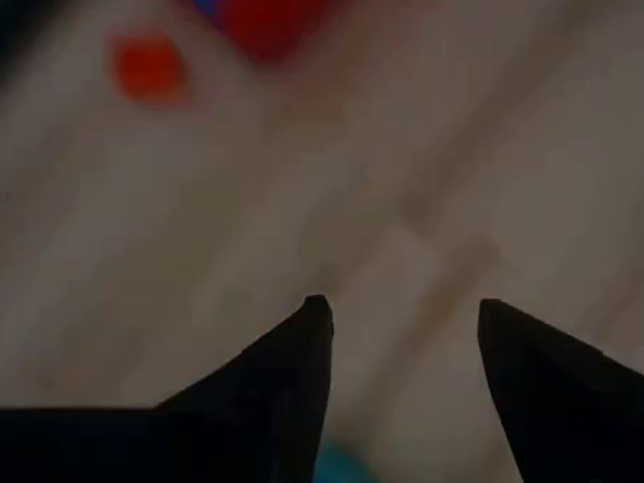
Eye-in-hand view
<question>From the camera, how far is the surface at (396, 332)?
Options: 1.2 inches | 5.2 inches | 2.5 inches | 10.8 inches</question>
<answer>10.8 inches</answer>
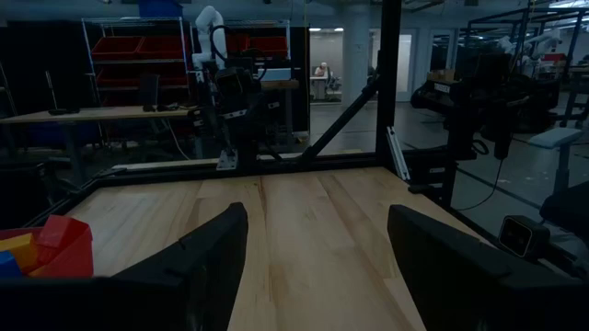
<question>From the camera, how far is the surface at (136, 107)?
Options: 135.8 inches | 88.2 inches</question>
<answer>135.8 inches</answer>
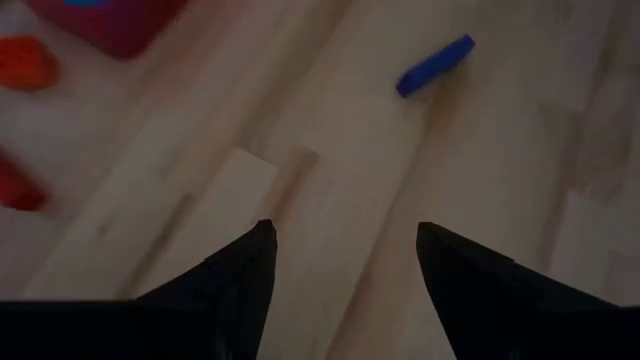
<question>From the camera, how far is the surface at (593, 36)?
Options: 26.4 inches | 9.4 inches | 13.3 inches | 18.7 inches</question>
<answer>13.3 inches</answer>
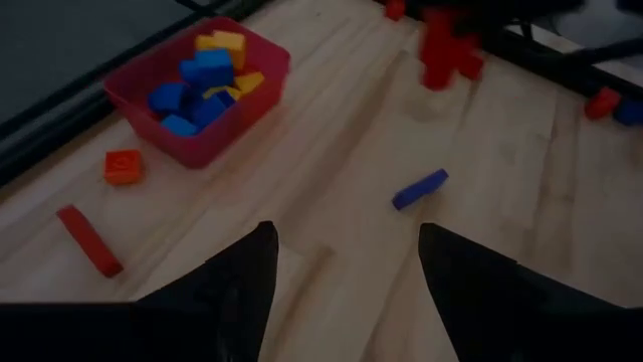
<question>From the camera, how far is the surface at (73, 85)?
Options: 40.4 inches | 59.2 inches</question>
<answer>59.2 inches</answer>
